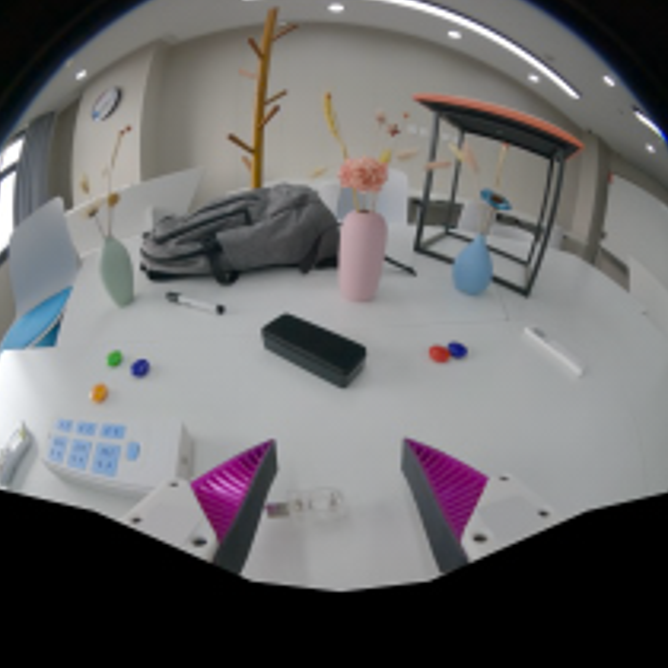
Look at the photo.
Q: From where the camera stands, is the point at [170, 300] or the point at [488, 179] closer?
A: the point at [170, 300]
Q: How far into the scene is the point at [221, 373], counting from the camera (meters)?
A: 0.329 m
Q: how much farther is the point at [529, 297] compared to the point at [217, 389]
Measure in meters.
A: 0.285 m
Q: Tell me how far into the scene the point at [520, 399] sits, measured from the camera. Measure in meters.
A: 0.312 m
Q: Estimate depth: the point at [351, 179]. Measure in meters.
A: 0.341 m
